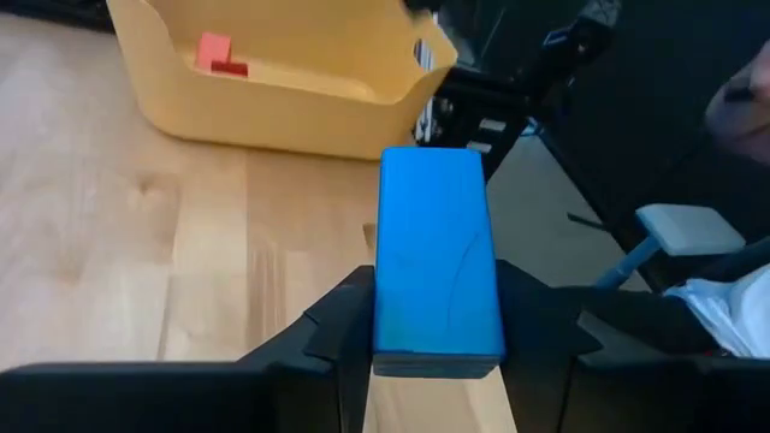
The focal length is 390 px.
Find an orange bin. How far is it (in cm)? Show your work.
Pixel: (332, 95)
Endpoints: (131, 79), (442, 79)
Size in pixels = 442 - 131 = 311 px
Real size ≈ 24.4 cm
Distance = focal length · real size / size in pixels = 390 · 24.4 / 311 = 30.6 cm
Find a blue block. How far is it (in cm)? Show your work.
Pixel: (437, 308)
Endpoints: (377, 262), (493, 262)
Size in pixels = 493 - 377 = 116 px
Real size ≈ 2.8 cm
Distance = focal length · real size / size in pixels = 390 · 2.8 / 116 = 9.4 cm
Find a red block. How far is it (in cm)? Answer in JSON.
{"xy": [214, 52], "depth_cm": 38.1}
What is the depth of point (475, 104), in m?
0.569
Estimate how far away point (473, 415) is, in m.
0.248
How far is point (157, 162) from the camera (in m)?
0.305
